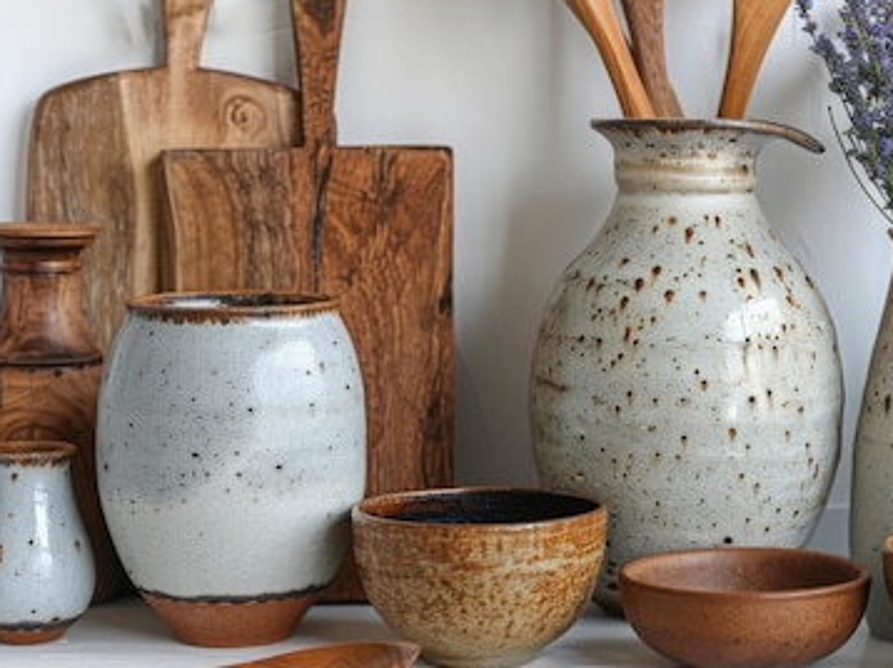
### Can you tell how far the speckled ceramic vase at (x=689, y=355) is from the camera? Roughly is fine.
The estimated depth of the speckled ceramic vase at (x=689, y=355) from the camera is 5 feet.

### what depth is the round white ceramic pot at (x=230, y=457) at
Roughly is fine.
Looking through the camera, the round white ceramic pot at (x=230, y=457) is about 5 feet away.

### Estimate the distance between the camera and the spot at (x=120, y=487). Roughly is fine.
From the lens, the spot at (x=120, y=487) is about 5 feet away.

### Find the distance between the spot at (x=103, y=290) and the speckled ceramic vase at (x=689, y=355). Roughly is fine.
The actual distance between the spot at (x=103, y=290) and the speckled ceramic vase at (x=689, y=355) is close to 1 foot.

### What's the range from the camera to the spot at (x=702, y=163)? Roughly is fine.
In camera coordinates, the spot at (x=702, y=163) has a depth of 5 feet.

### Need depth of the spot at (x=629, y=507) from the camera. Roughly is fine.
The range from the camera to the spot at (x=629, y=507) is 5 feet.

